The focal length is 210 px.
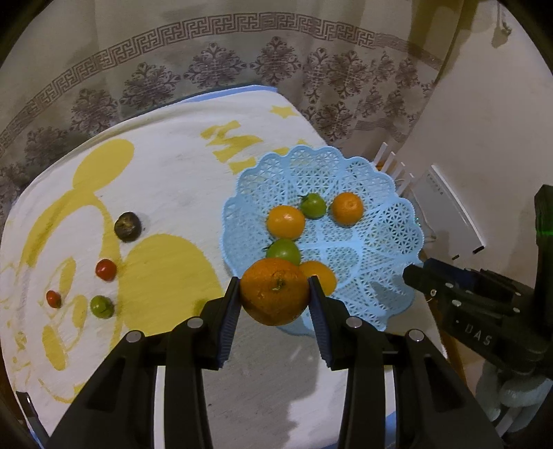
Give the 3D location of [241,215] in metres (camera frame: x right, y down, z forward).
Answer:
(-0.033, -0.012, 0.211)

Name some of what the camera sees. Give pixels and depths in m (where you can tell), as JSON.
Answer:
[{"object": "larger", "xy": [106, 269], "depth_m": 0.192}, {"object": "smaller", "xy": [53, 298]}, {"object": "basket", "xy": [380, 207], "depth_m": 0.241}, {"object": "towel", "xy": [166, 180], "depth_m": 0.269}]

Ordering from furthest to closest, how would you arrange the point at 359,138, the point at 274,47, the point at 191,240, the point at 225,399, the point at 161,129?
the point at 359,138, the point at 274,47, the point at 161,129, the point at 191,240, the point at 225,399

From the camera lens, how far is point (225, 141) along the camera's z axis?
0.969 ft

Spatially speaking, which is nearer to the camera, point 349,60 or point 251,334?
point 251,334

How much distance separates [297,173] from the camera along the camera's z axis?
253 mm

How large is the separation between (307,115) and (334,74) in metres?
0.143

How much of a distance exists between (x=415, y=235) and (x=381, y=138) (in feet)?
2.710

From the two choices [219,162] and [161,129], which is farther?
[161,129]

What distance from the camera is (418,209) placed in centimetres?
80.9

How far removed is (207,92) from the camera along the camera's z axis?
41.4 centimetres

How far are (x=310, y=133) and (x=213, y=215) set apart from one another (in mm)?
211

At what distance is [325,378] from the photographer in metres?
0.173

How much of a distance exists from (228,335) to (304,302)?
0.042m

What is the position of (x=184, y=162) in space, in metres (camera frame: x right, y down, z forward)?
(-0.133, -0.095, 0.282)

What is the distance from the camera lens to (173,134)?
0.310m

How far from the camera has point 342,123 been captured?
0.545m

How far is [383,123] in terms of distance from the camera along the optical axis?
76.6cm
